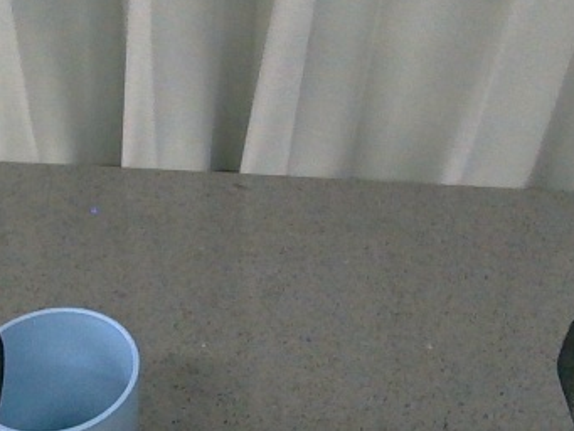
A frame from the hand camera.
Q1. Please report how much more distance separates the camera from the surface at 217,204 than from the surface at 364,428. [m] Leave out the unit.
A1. 0.203

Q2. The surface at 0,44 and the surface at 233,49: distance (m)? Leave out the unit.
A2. 0.205

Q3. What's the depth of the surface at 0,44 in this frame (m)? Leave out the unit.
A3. 0.552

